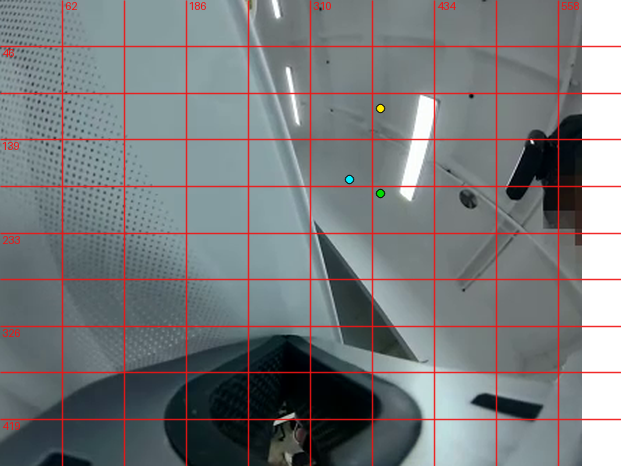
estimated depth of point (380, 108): 10 feet.
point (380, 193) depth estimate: 13 feet.
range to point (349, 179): 14 feet.
